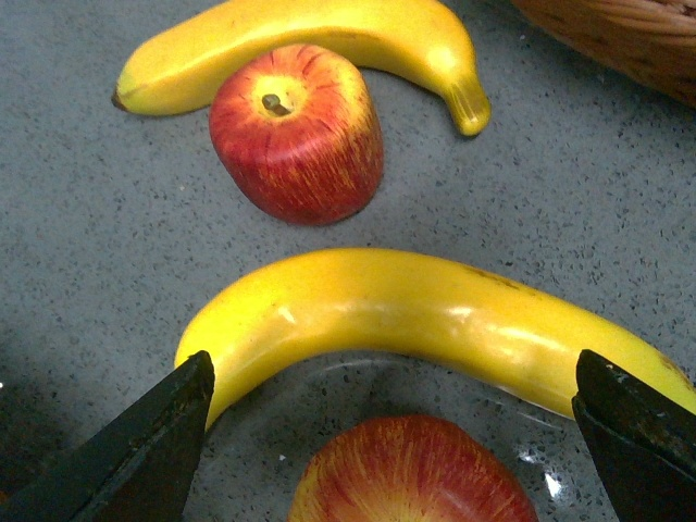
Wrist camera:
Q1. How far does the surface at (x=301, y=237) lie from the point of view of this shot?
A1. The camera is separated from the surface at (x=301, y=237) by 20.8 centimetres.

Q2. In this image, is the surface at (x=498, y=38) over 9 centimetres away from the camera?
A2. yep

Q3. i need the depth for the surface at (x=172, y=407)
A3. The scene depth at the surface at (x=172, y=407) is 7.9 centimetres.

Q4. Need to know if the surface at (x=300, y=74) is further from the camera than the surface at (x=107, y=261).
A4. nope

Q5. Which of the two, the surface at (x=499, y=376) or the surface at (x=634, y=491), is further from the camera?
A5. Seen from the camera, of the surface at (x=499, y=376) and the surface at (x=634, y=491) the further one is the surface at (x=499, y=376).

